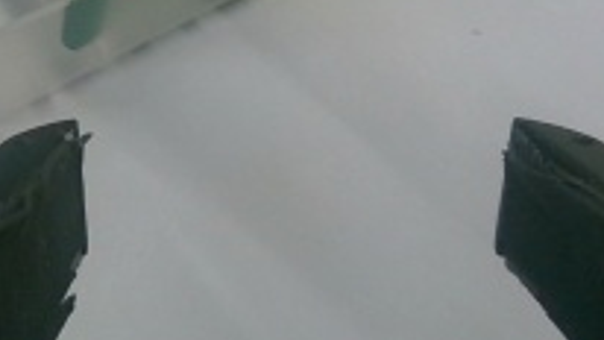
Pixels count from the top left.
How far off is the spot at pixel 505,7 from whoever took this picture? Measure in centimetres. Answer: 29.5
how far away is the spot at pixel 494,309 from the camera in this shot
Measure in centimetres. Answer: 21.4
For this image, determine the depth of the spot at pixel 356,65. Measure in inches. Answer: 10.8
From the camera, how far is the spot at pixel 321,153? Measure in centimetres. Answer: 24.8
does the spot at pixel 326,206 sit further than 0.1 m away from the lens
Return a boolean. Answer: true
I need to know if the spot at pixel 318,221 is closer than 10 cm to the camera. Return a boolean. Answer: false
